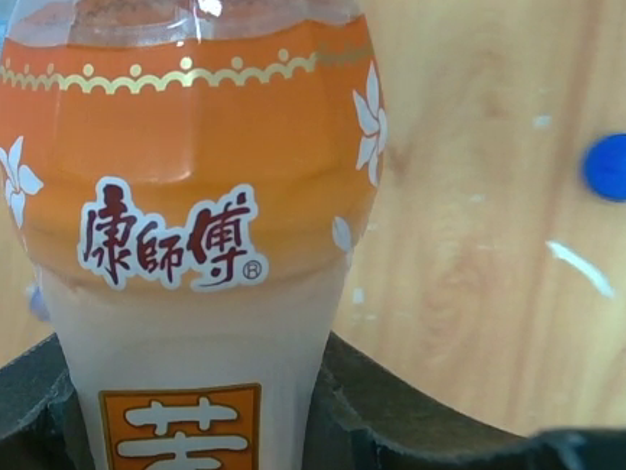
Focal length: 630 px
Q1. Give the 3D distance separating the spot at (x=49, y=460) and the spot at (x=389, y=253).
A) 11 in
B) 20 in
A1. A

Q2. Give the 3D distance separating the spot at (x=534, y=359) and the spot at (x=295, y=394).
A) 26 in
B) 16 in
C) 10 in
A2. C

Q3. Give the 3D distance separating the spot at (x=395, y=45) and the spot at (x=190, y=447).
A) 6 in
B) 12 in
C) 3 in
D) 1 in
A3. B

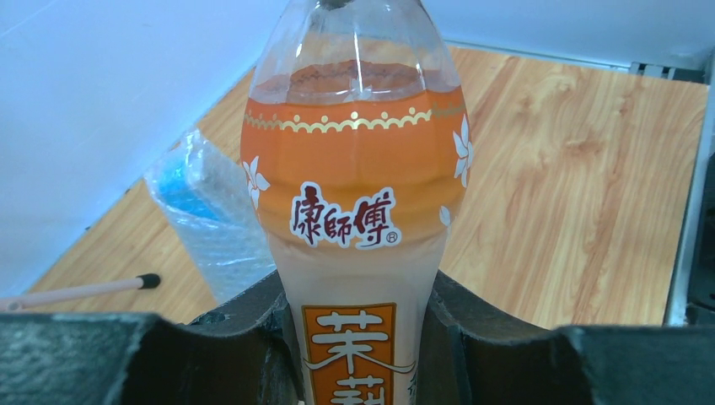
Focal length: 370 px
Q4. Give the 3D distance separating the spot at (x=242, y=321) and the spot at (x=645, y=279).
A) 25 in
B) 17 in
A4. B

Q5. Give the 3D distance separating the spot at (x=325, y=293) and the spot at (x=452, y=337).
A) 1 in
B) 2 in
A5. A

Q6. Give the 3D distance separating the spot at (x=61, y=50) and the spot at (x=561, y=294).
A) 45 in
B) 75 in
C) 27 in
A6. C

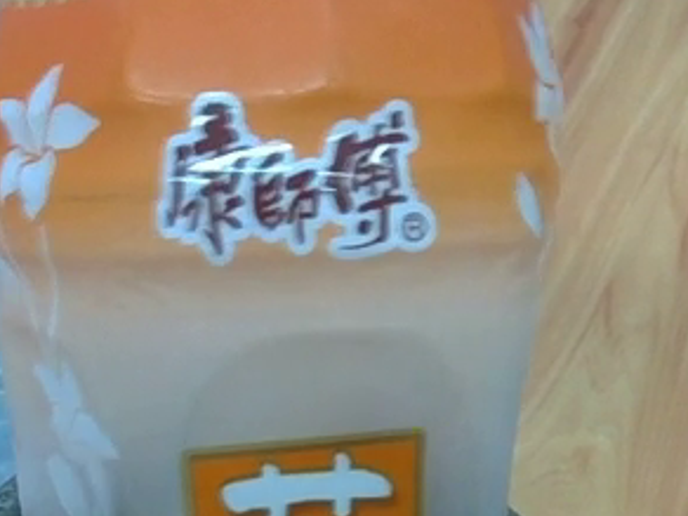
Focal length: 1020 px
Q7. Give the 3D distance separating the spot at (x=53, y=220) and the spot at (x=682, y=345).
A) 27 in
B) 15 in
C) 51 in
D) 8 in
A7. B

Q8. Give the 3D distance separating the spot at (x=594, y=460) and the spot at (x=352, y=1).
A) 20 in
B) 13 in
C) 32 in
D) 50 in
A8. B

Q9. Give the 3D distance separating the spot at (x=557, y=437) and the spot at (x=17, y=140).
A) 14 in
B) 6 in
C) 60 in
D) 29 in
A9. A

